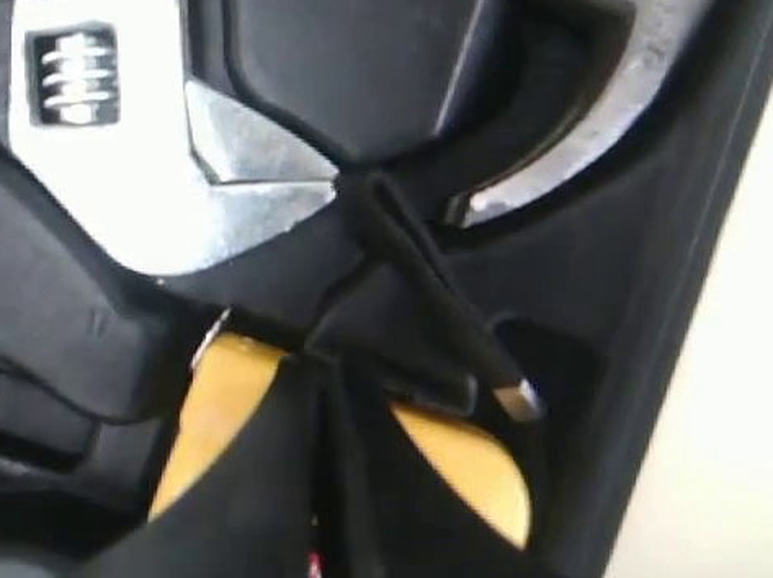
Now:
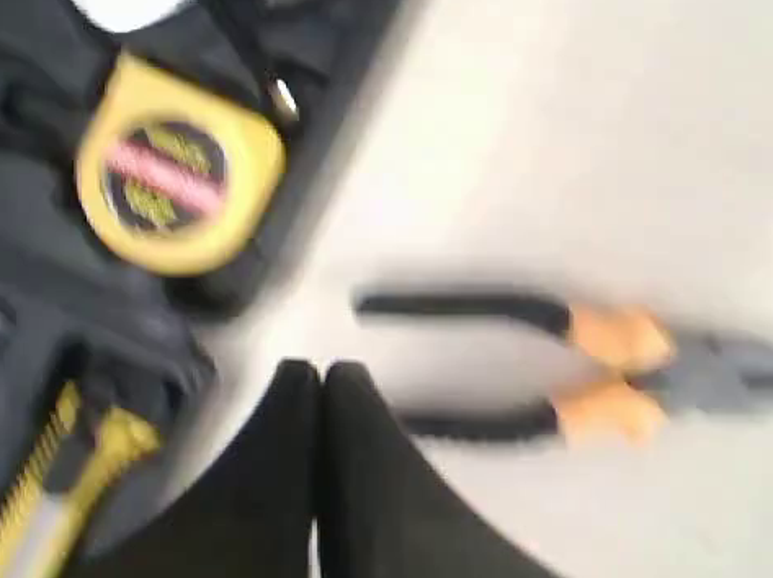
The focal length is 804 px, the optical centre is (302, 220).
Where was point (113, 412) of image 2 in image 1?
out of view
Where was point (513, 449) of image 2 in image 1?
out of view
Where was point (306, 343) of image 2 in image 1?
out of view
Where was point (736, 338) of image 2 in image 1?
out of view
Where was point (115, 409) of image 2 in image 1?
out of view
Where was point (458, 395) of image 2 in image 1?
out of view
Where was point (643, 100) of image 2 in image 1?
out of view
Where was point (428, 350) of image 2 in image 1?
out of view
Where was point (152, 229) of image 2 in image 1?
out of view
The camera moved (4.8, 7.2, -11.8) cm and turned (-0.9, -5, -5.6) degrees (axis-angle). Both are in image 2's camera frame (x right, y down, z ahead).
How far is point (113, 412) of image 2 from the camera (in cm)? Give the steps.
Match in image 1: out of view, so can't triangulate
Depth by eye ≈ 26.4 cm
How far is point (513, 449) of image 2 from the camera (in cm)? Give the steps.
Match in image 1: out of view, so can't triangulate
Depth by eye ≈ 26.4 cm
